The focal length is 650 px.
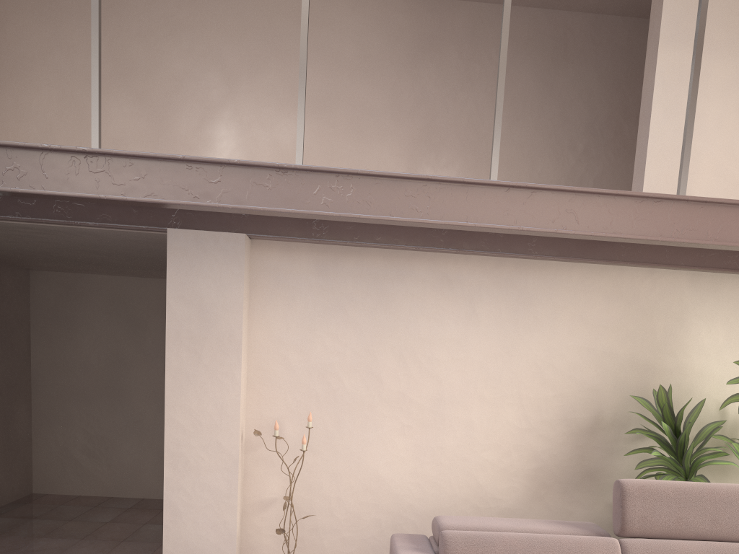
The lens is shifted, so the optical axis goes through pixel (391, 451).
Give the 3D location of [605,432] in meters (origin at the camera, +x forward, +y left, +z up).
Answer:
(3.84, -1.26, 0.11)

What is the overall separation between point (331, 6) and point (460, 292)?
3.07 meters

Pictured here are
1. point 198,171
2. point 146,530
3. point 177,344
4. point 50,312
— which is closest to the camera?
point 198,171

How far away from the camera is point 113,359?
5.95m

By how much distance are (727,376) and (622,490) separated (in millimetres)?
1417

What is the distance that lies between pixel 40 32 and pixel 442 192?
4137 mm

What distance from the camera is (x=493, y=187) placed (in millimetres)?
2924

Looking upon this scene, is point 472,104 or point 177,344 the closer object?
point 177,344

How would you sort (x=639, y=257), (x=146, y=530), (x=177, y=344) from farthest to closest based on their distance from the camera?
(x=146, y=530) > (x=639, y=257) > (x=177, y=344)

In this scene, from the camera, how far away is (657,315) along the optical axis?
3.76 metres

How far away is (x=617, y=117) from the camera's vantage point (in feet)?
17.5

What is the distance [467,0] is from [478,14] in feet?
0.43

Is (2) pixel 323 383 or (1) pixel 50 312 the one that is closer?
(2) pixel 323 383

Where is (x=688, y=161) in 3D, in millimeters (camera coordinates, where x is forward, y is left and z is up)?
(2954, -1339, 1309)

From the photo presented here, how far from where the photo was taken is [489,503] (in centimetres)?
386

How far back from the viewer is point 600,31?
5.24m

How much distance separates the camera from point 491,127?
208 inches

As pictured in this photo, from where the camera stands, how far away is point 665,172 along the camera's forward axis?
374 centimetres

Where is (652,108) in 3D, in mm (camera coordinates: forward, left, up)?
(3688, -1472, 1936)

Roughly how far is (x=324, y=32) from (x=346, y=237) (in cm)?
263

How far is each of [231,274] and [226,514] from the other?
4.22 ft

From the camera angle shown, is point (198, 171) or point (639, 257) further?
point (639, 257)

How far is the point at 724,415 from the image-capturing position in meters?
3.86
